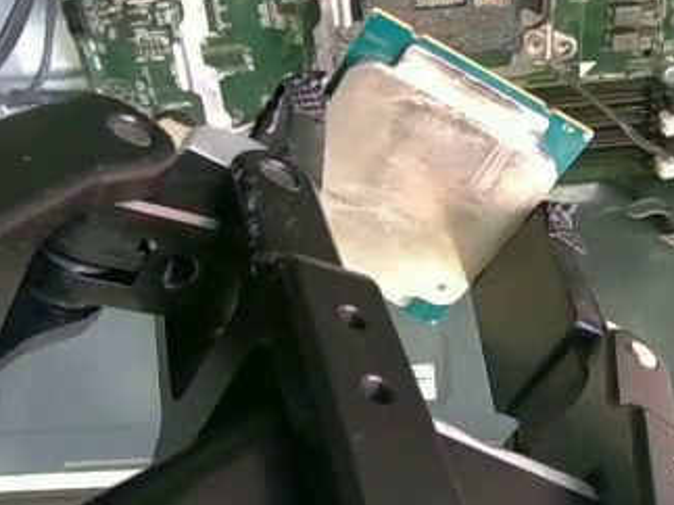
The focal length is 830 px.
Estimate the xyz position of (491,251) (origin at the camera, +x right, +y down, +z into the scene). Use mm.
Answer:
(29, 0, 154)

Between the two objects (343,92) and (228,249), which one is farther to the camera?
(343,92)

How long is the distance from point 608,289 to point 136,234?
0.238 metres

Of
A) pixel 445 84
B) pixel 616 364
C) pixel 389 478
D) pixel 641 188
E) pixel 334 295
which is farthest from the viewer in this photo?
pixel 641 188

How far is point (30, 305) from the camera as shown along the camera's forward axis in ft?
0.326

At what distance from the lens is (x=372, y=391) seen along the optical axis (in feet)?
0.266

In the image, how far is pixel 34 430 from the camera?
26.9 centimetres

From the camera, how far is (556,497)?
0.088 metres

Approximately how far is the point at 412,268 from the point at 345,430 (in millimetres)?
87

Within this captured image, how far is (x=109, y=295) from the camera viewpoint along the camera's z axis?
104 mm

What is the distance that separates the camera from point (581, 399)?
112 mm

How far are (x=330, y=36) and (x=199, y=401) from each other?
233 millimetres

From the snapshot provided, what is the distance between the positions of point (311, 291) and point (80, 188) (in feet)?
0.092

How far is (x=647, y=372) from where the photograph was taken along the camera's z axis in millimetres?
115

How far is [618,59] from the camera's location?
0.317m

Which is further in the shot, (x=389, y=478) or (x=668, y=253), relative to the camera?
(x=668, y=253)

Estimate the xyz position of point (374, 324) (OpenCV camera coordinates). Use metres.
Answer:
(0.004, 0.008, 0.089)

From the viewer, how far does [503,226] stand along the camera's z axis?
150 millimetres

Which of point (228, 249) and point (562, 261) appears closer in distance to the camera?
point (228, 249)

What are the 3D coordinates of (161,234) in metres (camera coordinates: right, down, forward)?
(-0.022, -0.002, 0.105)

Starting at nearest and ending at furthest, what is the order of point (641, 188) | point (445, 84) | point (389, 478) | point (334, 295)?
point (389, 478) < point (334, 295) < point (445, 84) < point (641, 188)

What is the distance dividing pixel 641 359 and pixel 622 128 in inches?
9.23

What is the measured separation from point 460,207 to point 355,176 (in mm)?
20
